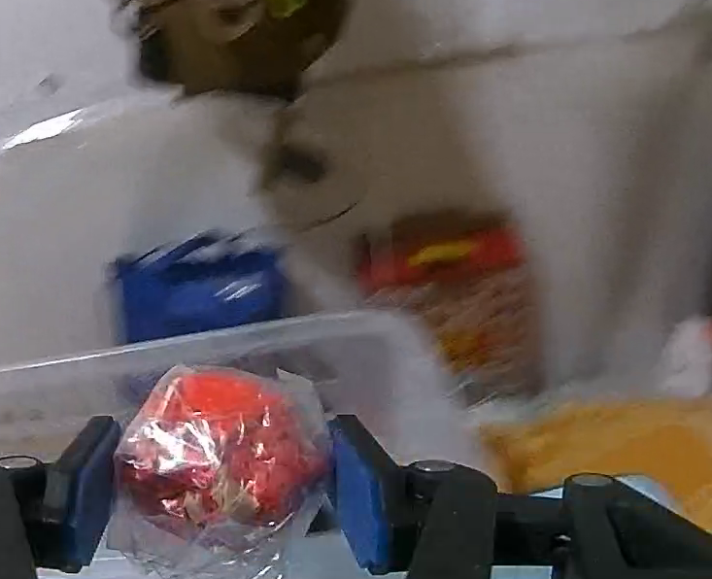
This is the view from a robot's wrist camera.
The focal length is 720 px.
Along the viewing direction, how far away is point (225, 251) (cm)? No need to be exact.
Around 109 cm.

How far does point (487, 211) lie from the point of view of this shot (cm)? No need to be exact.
I'd estimate 116 cm.

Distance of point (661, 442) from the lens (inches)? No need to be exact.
Depth: 32 in.

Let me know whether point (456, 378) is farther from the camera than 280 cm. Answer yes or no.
no

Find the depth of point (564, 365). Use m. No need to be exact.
About 1.25 m.

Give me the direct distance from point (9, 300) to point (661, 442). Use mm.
The distance is about 978 mm.

